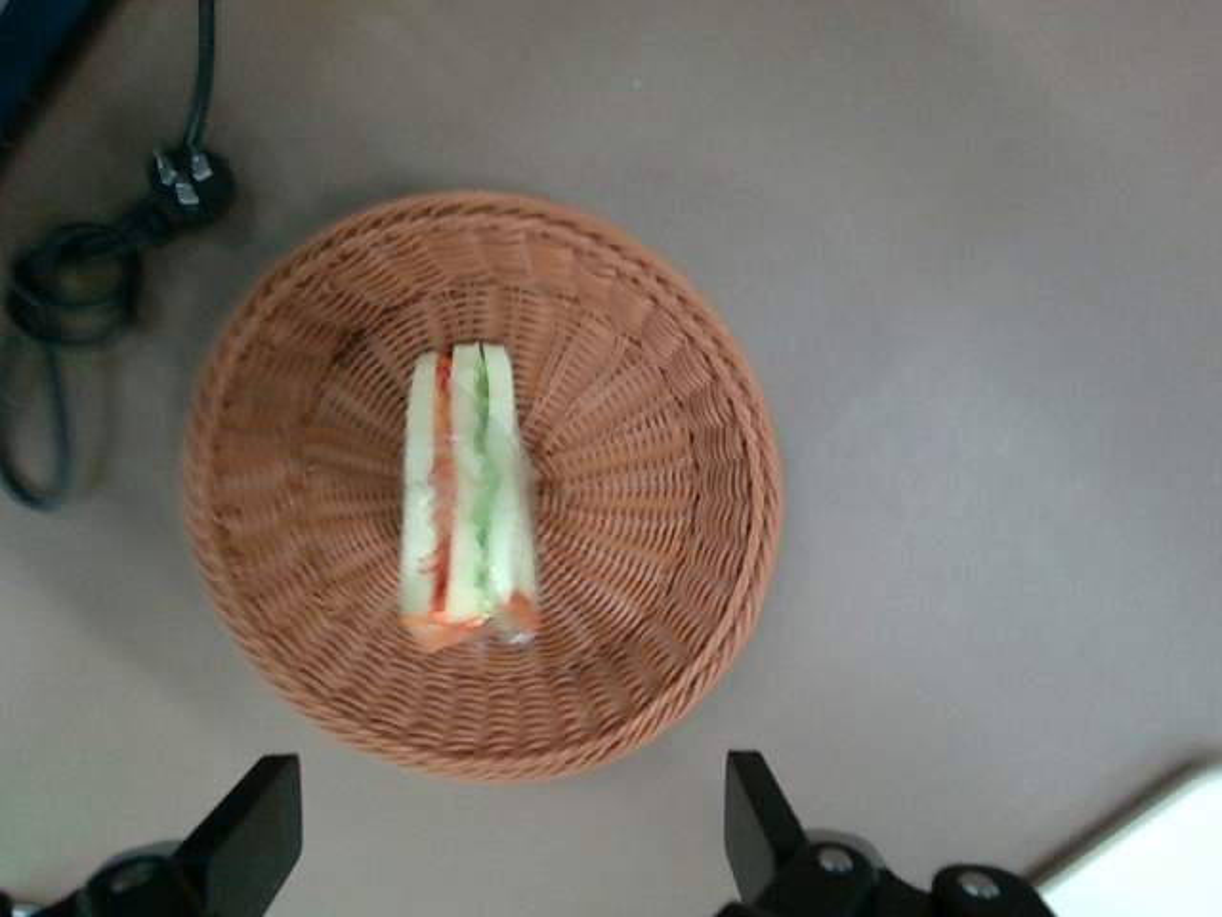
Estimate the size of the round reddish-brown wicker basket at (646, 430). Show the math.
Actual size ≈ 29.2 cm
Edges: (270, 273), (695, 699)
Size in the image = √((695 − 270)² + (699 − 273)²) = 602 px
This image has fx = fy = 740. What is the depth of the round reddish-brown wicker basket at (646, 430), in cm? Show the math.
Depth = focal length × actual size / size in the image = 740 × 29.2 / 602 = 35.9 cm
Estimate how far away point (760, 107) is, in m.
0.37
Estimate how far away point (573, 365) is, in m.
0.39
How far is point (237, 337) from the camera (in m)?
0.35
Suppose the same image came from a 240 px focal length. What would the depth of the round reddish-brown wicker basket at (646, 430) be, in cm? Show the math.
Depth = focal length × actual size / size in the image = 240 × 29.2 / 602 = 11.6 cm
